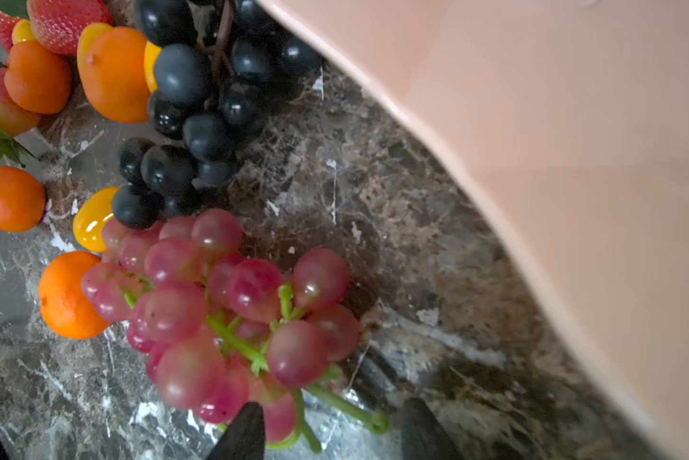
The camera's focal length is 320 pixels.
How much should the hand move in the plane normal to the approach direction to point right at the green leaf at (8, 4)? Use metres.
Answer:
0.205 metres left; 0.119 metres up.
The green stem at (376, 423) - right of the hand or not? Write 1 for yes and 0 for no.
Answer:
1
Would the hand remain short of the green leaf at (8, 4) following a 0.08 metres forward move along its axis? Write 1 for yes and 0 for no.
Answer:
1
